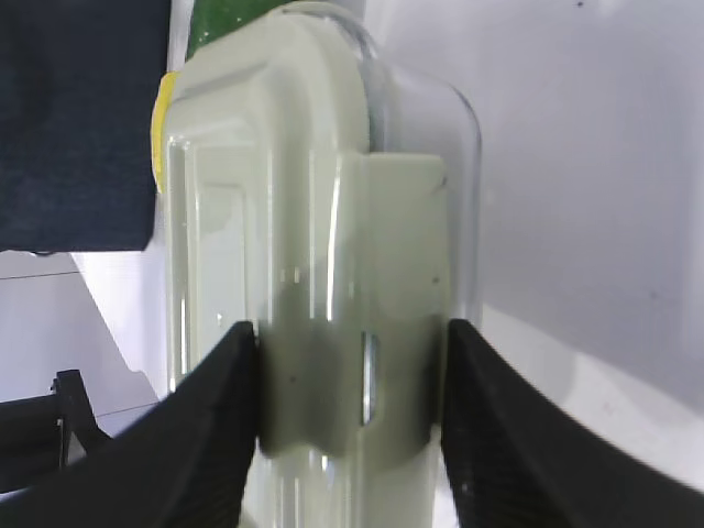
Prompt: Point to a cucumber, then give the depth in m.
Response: not in this picture

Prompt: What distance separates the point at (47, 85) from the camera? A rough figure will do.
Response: approx. 0.29m

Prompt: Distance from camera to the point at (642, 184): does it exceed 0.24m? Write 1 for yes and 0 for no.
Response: 0

